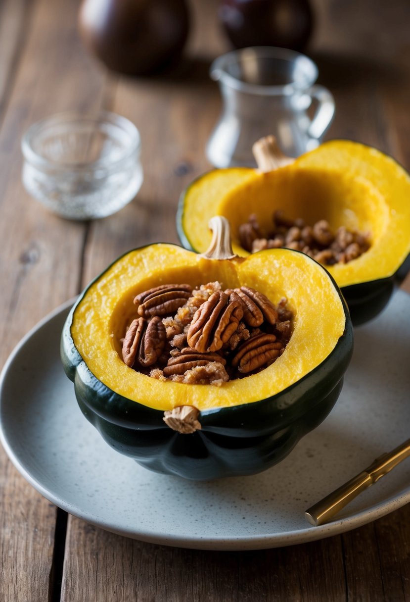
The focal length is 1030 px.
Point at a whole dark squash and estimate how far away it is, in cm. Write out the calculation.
Location: (232, 405)
Edges: (66, 371), (350, 354)
Size in the image = √((350 − 66)² + (371 − 354)²) = 285 px
Real size ≈ 12.3 cm
Distance from the camera = focal length × real size ÷ size in the image = 1030 × 12.3 ÷ 285 = 44.5 cm
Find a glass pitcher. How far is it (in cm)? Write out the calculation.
Location: (267, 104)
Edges: (206, 144), (317, 72)
Size in the image = √((317 − 206)² + (144 − 72)²) = 132 px
Real size ≈ 9.3 cm
Distance from the camera = focal length × real size ÷ size in the image = 1030 × 9.3 ÷ 132 = 72.6 cm
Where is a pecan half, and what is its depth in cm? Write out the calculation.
Location: (190, 361)
Edges: (163, 368), (223, 357)
Size in the image = √((223 − 163)² + (368 − 357)²) = 61 px
Real size ≈ 2.6 cm
Distance from the camera = focal length × real size ÷ size in the image = 1030 × 2.6 ÷ 61 = 43.9 cm
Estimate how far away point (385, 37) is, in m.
0.914
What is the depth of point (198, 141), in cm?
77.3
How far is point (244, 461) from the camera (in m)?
0.445
